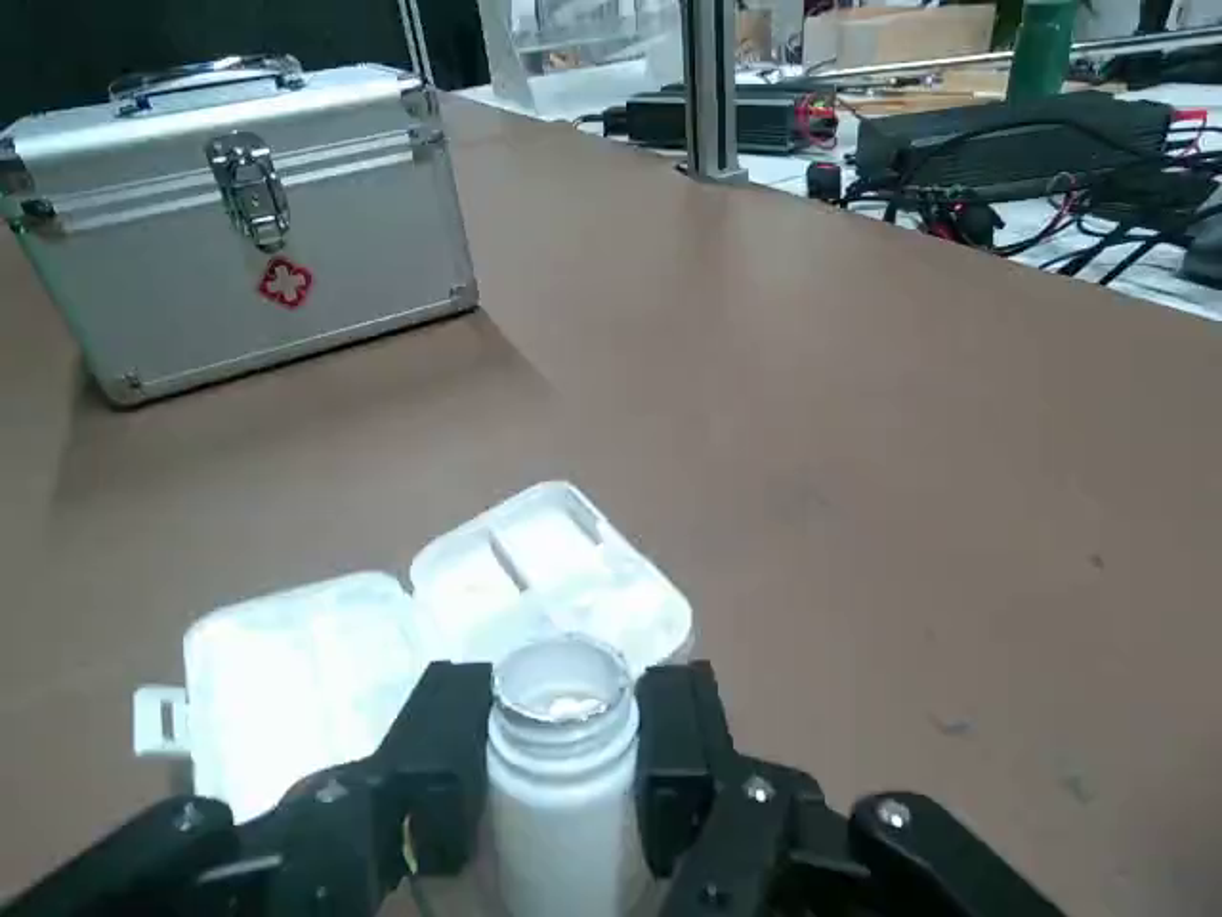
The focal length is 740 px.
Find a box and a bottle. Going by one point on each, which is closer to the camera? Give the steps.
Box: pixel (249, 214), depth ≈ 43.4 cm
Bottle: pixel (579, 784), depth ≈ 12.2 cm
Comparison: 12.2 < 43.4
Answer: bottle
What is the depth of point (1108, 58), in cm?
97.7
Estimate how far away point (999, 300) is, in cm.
47.4
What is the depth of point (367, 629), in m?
0.266
